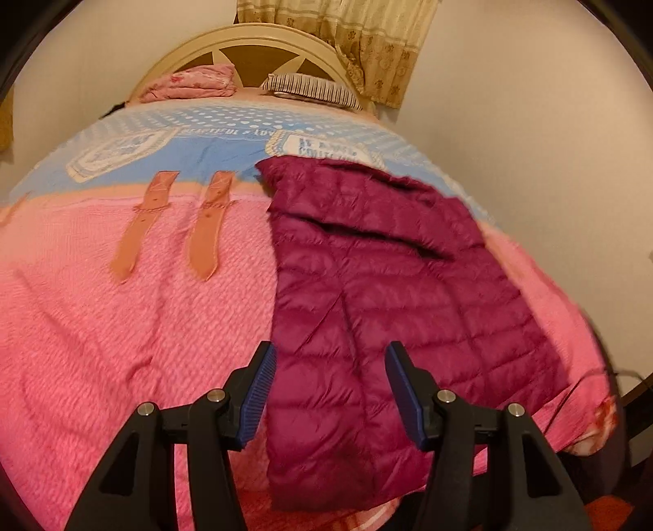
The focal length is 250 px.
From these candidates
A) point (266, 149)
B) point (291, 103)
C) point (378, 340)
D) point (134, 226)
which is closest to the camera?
point (378, 340)

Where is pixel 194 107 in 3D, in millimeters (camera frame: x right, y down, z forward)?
(-574, -736, 760)

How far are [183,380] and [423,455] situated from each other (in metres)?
0.216

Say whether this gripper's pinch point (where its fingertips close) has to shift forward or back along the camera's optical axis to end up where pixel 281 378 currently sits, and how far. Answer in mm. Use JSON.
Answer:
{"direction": "forward", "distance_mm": 61}

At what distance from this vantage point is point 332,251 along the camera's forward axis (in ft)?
1.004

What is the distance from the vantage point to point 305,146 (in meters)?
0.606

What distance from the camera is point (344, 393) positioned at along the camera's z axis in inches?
7.75

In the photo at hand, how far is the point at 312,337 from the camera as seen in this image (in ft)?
0.738

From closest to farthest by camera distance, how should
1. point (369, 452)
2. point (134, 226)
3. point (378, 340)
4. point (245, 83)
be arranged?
1. point (369, 452)
2. point (378, 340)
3. point (134, 226)
4. point (245, 83)

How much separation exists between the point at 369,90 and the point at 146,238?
1878mm

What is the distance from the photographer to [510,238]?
63.6 centimetres

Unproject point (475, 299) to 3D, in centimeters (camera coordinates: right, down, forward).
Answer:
(20.7, 2.6, 31.2)

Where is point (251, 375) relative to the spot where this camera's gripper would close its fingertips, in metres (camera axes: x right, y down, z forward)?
(-0.029, 0.001, -0.044)

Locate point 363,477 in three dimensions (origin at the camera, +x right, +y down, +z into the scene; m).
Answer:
(0.027, 0.154, 0.151)

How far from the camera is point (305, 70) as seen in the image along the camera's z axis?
1.294 metres

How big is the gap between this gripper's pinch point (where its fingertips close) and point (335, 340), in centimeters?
10.0

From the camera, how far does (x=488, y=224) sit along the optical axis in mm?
629

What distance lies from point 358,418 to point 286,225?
9.22 inches

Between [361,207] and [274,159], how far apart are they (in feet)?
0.667

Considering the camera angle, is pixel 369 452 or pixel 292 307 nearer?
pixel 369 452

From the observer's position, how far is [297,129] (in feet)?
2.340

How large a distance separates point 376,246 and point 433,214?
155 millimetres

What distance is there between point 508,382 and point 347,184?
1.235ft

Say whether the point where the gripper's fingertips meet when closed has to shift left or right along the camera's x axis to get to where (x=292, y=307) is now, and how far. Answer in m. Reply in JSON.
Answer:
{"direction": "left", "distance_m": 0.036}

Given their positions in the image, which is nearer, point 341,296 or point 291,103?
point 341,296

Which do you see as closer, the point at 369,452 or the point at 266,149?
the point at 369,452

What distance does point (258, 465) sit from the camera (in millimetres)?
143
